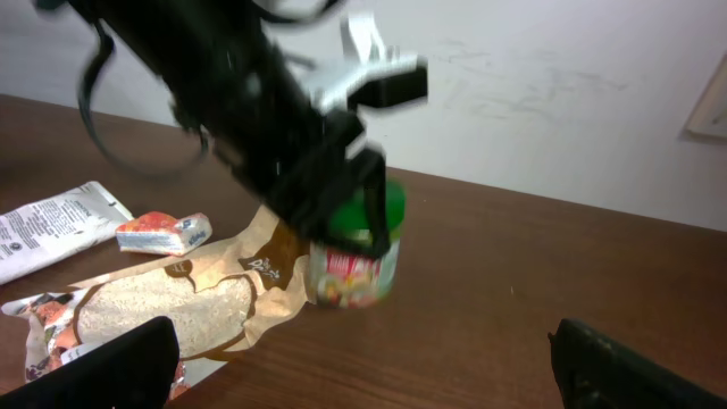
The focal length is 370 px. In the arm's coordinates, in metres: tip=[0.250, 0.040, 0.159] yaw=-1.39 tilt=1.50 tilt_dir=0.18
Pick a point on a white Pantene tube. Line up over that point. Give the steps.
White Pantene tube: at (59, 225)
Where the gripper would land: below the image
Gap right in the image ≈ -0.272 m
Gap up in the image ≈ 0.223 m
Image right, in the arm's axes = (cos(yaw), sin(yaw)) = (cos(-1.39), sin(-1.39)) = (0.180, -0.984)
Image up, in the arm's axes = (-sin(yaw), cos(yaw)) = (0.984, 0.180)
Move = gap right · image right + gap up · image up = -0.272 · (0.180, -0.984) + 0.223 · (0.984, 0.180) = (0.170, 0.308) m
Goal = tip + move = (0.250, 0.040) + (0.170, 0.308) = (0.420, 0.348) m
Length of the move = √(0.170² + 0.308²) = 0.352 m
Already lined up (within 0.02 m)? 0.352 ≥ 0.02, so no
